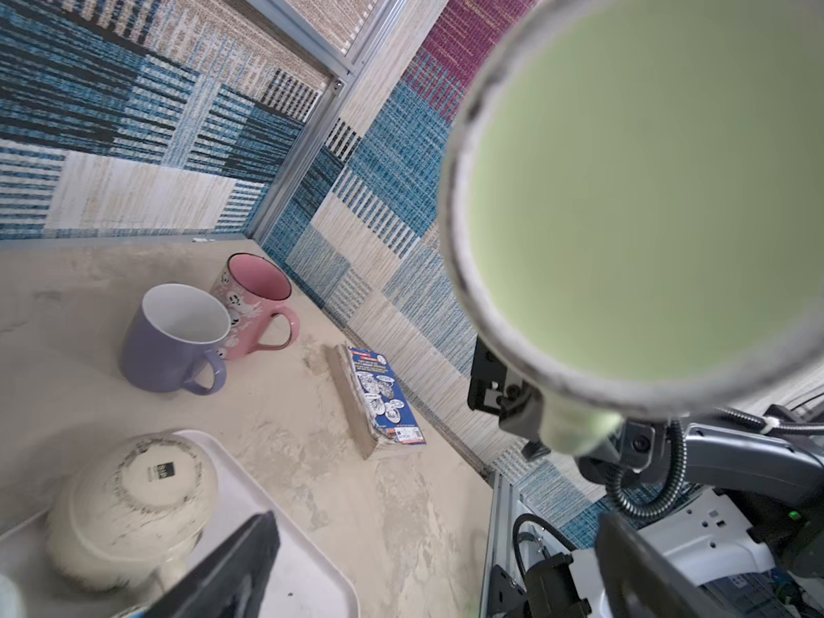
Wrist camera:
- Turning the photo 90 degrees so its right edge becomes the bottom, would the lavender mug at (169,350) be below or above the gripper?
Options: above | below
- above
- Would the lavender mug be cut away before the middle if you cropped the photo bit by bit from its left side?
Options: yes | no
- yes
